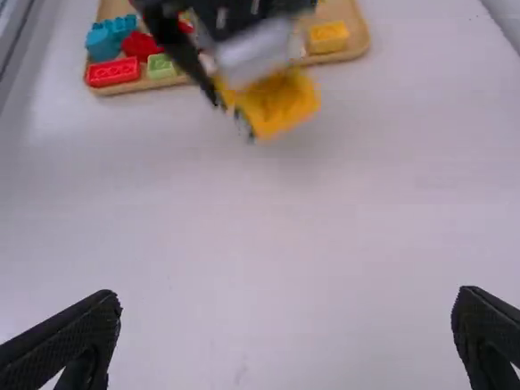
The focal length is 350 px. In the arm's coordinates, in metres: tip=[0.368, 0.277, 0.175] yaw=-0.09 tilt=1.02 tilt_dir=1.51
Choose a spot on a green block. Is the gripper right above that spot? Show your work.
Green block: at (161, 65)
Spot straight below the gripper: (306, 370)
Error right in the image ≈ -0.168 m
Error up in the image ≈ 0.335 m
Image right, in the arm's axes = (cos(yaw), sin(yaw)) = (cos(-0.09), sin(-0.09)) = (0.996, -0.090)
Image up, in the arm's axes = (-sin(yaw), cos(yaw)) = (0.090, 0.996)
Move = error right * image right + error up * image up = -0.168 * (0.996, -0.090) + 0.335 * (0.090, 0.996) = (-0.137, 0.349) m
Goal = tip + move = (0.368, 0.277) + (-0.137, 0.349) = (0.231, 0.626) m
Length of the move = sqrt((-0.137)^2 + 0.349^2) = 0.375 m
Lined up (within 0.02 m)? 0.375 >= 0.02, so no
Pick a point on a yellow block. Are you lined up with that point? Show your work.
Yellow block: at (328, 38)
Spot straight below the gripper: (306, 370)
Error right in the image ≈ 0.042 m
Error up in the image ≈ 0.364 m
Image right, in the arm's axes = (cos(yaw), sin(yaw)) = (cos(-0.09), sin(-0.09)) = (0.996, -0.090)
Image up, in the arm's axes = (-sin(yaw), cos(yaw)) = (0.090, 0.996)
Move = error right * image right + error up * image up = 0.042 * (0.996, -0.090) + 0.364 * (0.090, 0.996) = (0.075, 0.359) m
Goal = tip + move = (0.368, 0.277) + (0.075, 0.359) = (0.443, 0.636) m
Length of the move = sqrt(0.075^2 + 0.359^2) = 0.367 m
Lined up (within 0.02 m)? 0.367 >= 0.02, so no
